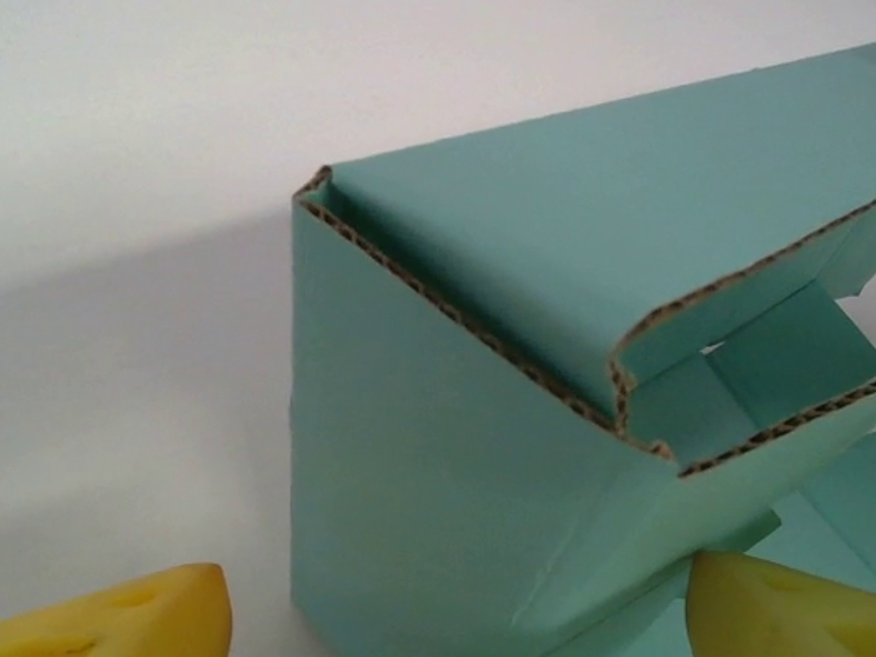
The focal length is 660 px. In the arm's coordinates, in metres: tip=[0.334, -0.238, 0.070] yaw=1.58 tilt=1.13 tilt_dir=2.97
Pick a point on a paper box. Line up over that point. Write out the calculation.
Paper box: at (578, 351)
Spot straight below the gripper: (447, 594)
Error right in the picture ~ -0.008 m (as if seen from straight overhead; perspective puts the point's pixel right of the landing spot)
Error up in the picture ~ 0.005 m
Picture right, in the arm's axes = (cos(yaw), sin(yaw)) = (cos(1.58), sin(1.58)) = (-0.009, 1.000)
Picture up, in the arm's axes = (-sin(yaw), cos(yaw)) = (-1.000, -0.009)
Move = error right * picture right + error up * picture up = -0.008 * (-0.009, 1.000) + 0.005 * (-1.000, -0.009) = (-0.005, -0.008) m
Target = tip + move = (0.334, -0.238) + (-0.005, -0.008) = (0.329, -0.246) m
Length of the move = sqrt((-0.005)**2 + (-0.008)**2) = 0.009 m
Lined up to begin with (within 0.02 m)? 0.009 < 0.02, so yes
